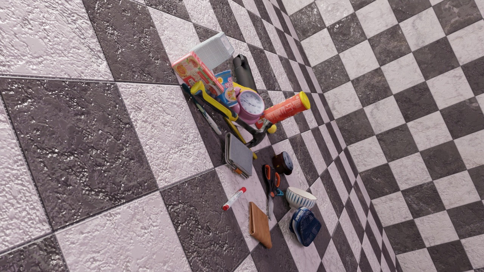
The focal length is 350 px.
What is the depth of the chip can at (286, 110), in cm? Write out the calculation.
Edges: (255, 124), (308, 98)
True size across the line of sight ~ 22.5 cm
Apparent size = sqrt((308 - 255)**2 + (124 - 98)**2) = 59 px
Depth = focal length * true size / apparent size = 350 * 22.5 / 59 = 133.5 cm
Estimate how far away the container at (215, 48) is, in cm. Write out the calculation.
Edges: (200, 60), (229, 41)
True size across the line of sight ~ 11.0 cm
Apparent size = sqrt((229 - 200)**2 + (60 - 41)**2) = 35 px
Depth = focal length * true size / apparent size = 350 * 11.0 / 35 = 110.0 cm
